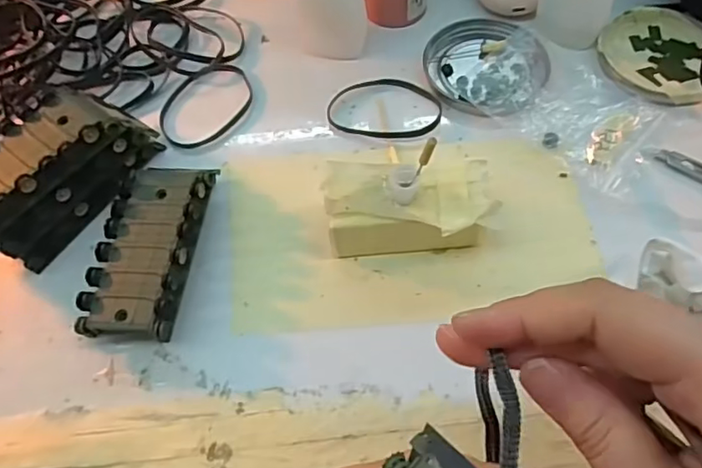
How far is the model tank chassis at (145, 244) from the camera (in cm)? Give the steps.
Endpoints: (166, 168), (118, 333)
True span ≈ 8.7 cm
Apparent span = sqrt((166 - 118)^2 + (333 - 168)^2) = 172 px
Focal length ≈ 580 px
Distance from the camera = focal length * true span / apparent span = 580 * 8.7 / 172 = 29.3 cm
